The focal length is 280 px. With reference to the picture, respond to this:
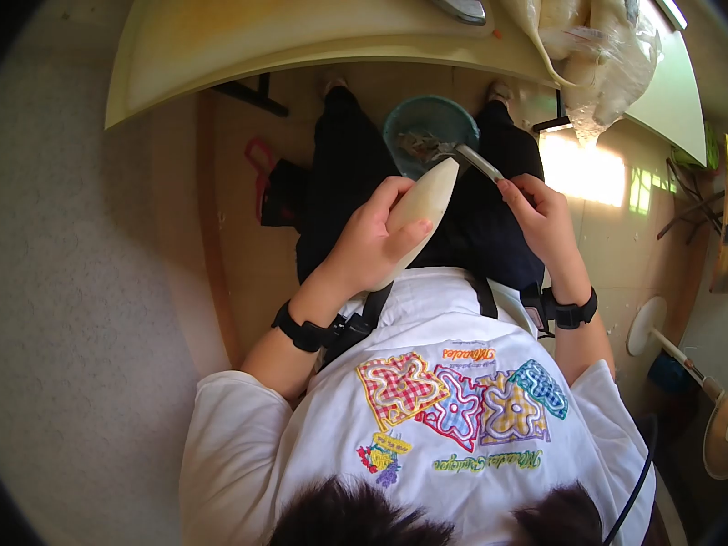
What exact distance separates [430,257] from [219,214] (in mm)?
969

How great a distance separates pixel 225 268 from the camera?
1107 millimetres

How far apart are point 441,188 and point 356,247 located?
99 millimetres

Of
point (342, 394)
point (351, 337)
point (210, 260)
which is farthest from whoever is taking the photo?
point (210, 260)

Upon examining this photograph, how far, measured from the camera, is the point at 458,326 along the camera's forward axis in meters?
0.297

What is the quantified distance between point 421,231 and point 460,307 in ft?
0.405

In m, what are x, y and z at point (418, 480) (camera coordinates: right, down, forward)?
(0.038, 0.149, 0.156)

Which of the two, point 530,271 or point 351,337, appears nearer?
point 351,337

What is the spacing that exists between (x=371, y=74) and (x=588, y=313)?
881 millimetres

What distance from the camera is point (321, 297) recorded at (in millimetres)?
285

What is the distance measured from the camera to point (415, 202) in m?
0.256

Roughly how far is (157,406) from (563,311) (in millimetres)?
1057

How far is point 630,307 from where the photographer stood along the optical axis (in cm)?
105.7

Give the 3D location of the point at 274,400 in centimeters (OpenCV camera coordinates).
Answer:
(-10.1, 14.2, 27.8)

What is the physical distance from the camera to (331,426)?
19.1 cm

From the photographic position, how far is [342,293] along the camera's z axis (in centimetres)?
28.2

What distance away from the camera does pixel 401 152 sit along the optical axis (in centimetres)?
89.2

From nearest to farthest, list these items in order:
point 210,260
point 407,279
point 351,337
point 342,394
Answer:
1. point 342,394
2. point 351,337
3. point 407,279
4. point 210,260

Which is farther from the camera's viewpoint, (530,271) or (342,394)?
(530,271)

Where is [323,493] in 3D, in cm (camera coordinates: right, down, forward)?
(-2.6, 13.9, 13.4)

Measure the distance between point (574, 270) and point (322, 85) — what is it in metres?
0.922

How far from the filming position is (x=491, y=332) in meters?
0.296

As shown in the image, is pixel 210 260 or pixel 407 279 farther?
pixel 210 260
